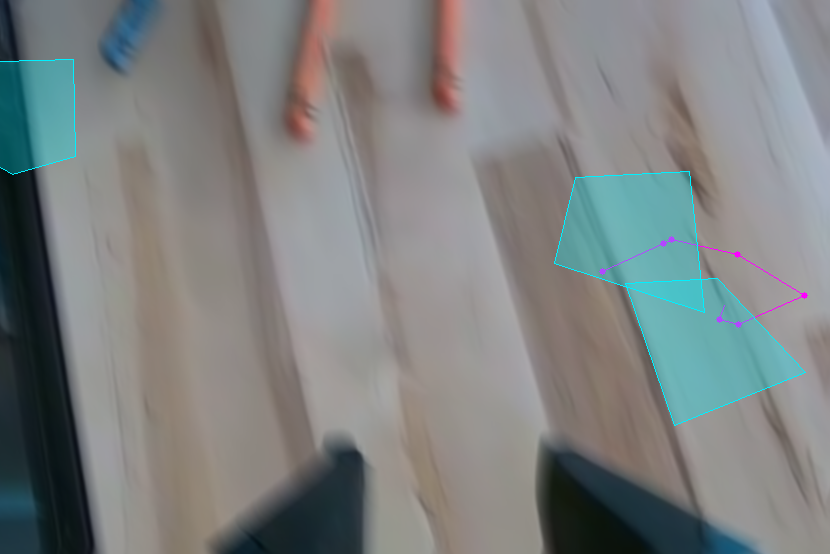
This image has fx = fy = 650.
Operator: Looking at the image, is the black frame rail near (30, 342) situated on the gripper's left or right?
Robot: left
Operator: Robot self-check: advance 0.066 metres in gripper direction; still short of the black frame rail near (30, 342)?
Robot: Yes
